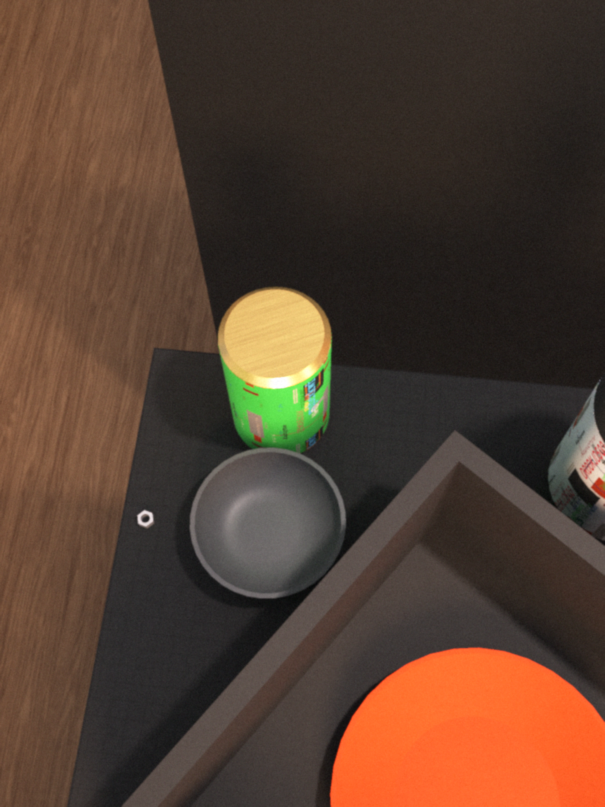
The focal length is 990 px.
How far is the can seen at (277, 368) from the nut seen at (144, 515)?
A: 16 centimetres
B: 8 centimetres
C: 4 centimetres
A
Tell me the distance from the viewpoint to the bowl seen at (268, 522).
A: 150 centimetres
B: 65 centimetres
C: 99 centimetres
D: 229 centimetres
B
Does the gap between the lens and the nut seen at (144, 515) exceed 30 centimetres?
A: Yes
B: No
A
